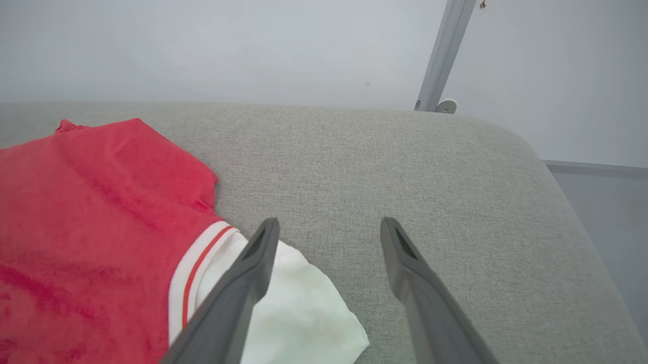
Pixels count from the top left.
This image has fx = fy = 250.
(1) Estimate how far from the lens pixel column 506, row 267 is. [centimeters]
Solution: 22.0cm
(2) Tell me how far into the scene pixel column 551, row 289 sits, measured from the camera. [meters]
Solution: 0.213m
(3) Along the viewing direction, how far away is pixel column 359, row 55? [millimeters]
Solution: 451mm
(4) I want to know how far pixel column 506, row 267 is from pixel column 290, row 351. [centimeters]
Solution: 19.8cm
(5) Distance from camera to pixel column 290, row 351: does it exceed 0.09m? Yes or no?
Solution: yes
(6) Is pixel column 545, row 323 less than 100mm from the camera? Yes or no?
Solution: no
